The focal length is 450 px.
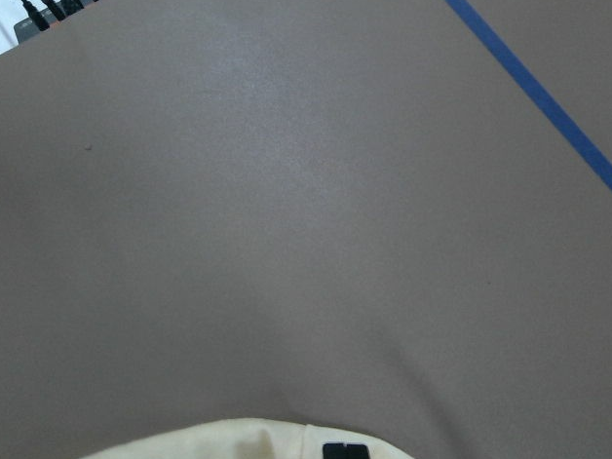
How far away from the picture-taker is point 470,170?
0.761ft

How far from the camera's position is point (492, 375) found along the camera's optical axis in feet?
0.674

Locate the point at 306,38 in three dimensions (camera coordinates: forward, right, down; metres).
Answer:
(0.254, 0.000, -0.108)

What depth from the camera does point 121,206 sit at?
0.753ft

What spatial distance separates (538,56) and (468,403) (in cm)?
18.9

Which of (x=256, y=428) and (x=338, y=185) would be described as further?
(x=338, y=185)

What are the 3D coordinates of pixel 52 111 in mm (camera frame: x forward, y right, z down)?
(244, -138, -64)

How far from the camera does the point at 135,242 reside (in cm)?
22.5

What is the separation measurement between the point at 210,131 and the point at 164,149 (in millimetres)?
26

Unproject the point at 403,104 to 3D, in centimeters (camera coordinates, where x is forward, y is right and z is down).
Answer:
(24.2, 5.3, -6.7)

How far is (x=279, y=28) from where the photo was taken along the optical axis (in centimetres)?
25.6

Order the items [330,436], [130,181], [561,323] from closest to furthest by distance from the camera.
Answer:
[330,436]
[561,323]
[130,181]

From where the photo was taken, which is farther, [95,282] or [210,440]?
[95,282]

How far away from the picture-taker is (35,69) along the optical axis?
251 mm

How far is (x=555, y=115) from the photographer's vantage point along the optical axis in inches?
9.41

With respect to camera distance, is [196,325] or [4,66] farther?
[4,66]

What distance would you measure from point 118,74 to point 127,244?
98mm

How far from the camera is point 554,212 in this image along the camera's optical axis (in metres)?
0.225

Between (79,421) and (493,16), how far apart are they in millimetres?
300

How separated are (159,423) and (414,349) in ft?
0.394

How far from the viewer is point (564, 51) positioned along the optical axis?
0.818 feet

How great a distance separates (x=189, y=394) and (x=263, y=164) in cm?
11.7

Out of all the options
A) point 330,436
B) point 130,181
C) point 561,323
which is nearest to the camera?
point 330,436
